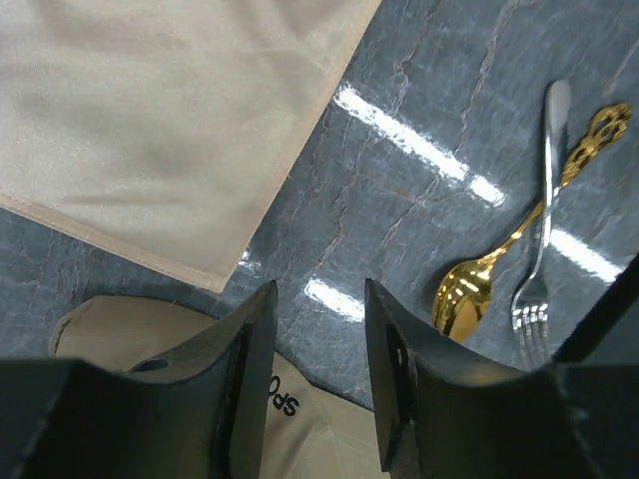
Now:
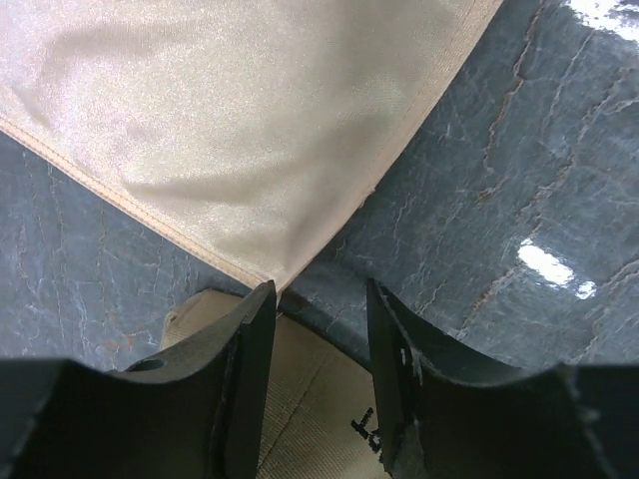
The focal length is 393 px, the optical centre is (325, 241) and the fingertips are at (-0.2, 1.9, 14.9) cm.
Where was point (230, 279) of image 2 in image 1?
[124, 282]
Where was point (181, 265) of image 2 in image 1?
[68, 278]
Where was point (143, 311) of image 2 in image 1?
[10, 337]
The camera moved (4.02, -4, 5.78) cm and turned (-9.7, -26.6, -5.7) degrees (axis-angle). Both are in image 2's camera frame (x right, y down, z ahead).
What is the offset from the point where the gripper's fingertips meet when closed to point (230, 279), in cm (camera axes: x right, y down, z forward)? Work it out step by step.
In image 1: (124, 282)
Lens distortion: small
Without the rotation = (124, 282) rotated by (9.7, 26.6, 5.7) degrees = (322, 204)
Shift in x = 322 - 230 = 92 px
Pixels from centre = 322 - 325 = -3 px
Depth = (focal length * move right - pixels from centre * move ahead) / shift = (393 * 4.02 - (-3) * 5.78) / 92 = (1579.86 - (-17.34)) / 92 = 1597.2 / 92 = 17.4 cm
Right of the camera = (x - centre x) * depth / focal length = (230 - 325) * 17.4 / 393 = -4.2 cm
Down from the camera = (y - centre y) * depth / focal length = (279 - 241) * 17.4 / 393 = 1.7 cm
From the fingertips = (right, down, depth) - fingertips = (-4.2, 1.7, 17.4) - (-0.2, 1.9, 14.9) = (-4.0, -0.2, 2.5) cm
Is that point where the fingertips would close? no
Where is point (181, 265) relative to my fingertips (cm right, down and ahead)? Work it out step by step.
In image 1: (68, 278)
Lens distortion: small
Without the rotation = (68, 278) rotated by (9.7, 26.6, 5.7) degrees = (280, 196)
Shift in x = 280 - 181 = 99 px
Pixels from centre = 280 - 325 = -45 px
Depth = (focal length * move right - pixels from centre * move ahead) / shift = (393 * 4.02 - (-45) * 5.78) / 99 = (1579.86 - (-260.1)) / 99 = 1839.96 / 99 = 18.6 cm
Right of the camera = (x - centre x) * depth / focal length = (181 - 325) * 18.6 / 393 = -6.8 cm
Down from the camera = (y - centre y) * depth / focal length = (265 - 241) * 18.6 / 393 = 1.1 cm
From the fingertips = (right, down, depth) - fingertips = (-6.8, 1.1, 18.6) - (-0.2, 1.9, 14.9) = (-6.6, -0.8, 3.7) cm
Is that point where the fingertips would close? no
